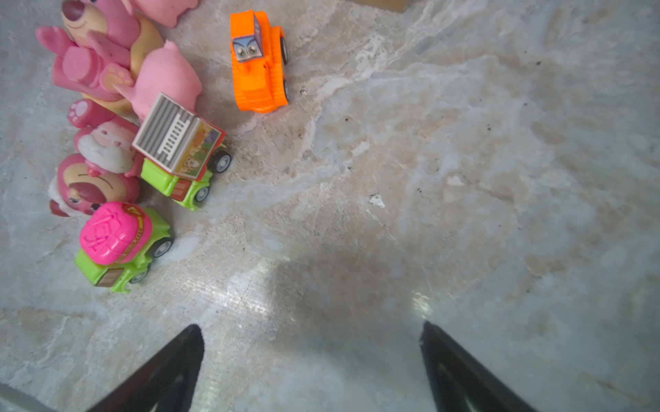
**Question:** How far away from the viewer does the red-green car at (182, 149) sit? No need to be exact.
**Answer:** 4 inches.

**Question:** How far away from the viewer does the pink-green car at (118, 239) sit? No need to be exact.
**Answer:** 5 inches.

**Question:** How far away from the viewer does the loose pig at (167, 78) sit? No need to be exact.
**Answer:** 5 inches.

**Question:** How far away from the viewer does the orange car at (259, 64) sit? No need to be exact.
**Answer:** 5 inches.

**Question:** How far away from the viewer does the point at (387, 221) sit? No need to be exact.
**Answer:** 5 inches.

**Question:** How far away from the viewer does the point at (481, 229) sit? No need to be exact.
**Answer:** 5 inches.

